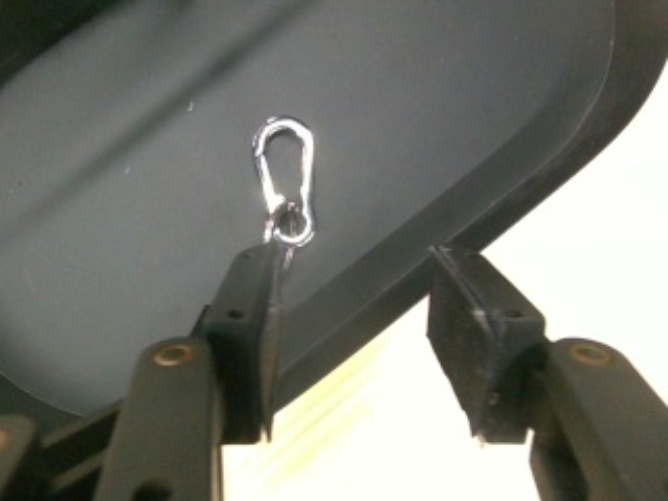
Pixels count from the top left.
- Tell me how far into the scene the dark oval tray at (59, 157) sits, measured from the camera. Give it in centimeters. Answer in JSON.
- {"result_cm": 15.8}
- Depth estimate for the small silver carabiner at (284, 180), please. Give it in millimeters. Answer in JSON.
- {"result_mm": 172}
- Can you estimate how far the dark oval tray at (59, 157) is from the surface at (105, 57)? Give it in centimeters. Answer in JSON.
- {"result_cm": 4.0}
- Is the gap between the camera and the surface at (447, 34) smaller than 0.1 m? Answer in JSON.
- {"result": false}
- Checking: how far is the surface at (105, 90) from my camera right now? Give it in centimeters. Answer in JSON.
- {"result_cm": 16.0}
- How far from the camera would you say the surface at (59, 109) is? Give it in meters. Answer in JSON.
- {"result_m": 0.157}
